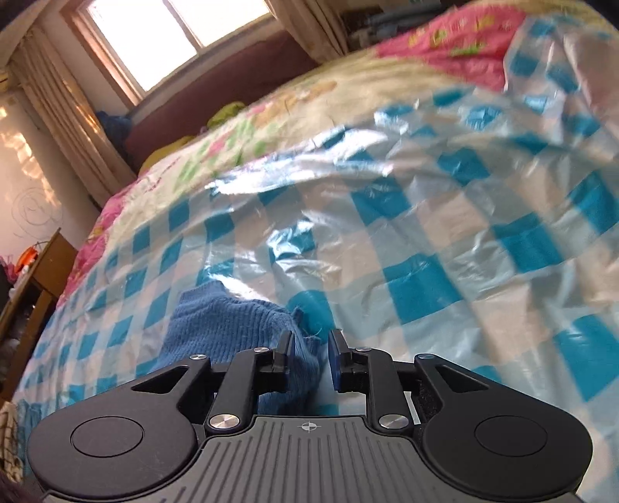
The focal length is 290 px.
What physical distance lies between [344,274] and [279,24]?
2048mm

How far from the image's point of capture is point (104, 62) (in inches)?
55.60

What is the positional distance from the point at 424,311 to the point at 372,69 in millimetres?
742

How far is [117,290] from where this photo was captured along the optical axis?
1.547 feet

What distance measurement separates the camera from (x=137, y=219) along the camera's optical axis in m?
0.702

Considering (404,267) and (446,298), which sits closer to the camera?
(446,298)

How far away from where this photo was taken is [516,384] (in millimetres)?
135

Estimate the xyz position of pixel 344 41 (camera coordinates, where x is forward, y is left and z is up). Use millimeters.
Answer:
(1407, -209, 1441)

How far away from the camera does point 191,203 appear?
1.668ft

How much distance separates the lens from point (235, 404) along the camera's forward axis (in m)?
0.063

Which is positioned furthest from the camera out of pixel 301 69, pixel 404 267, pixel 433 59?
pixel 301 69

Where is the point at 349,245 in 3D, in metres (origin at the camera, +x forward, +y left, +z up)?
(0.274, -0.036, 0.022)

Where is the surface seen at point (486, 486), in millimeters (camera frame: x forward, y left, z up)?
(33, -32, -39)

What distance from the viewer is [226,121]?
3.418 ft

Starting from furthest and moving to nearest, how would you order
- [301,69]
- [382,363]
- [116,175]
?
[116,175] → [301,69] → [382,363]

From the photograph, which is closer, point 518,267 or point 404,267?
point 518,267

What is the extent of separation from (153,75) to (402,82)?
7.504 ft

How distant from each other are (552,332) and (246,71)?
6.870 feet

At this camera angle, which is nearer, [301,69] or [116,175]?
[301,69]

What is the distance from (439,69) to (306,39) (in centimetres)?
144.9

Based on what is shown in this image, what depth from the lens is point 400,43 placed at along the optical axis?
2.324 ft

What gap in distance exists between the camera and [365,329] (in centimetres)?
21.5

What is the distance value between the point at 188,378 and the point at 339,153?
0.391 m
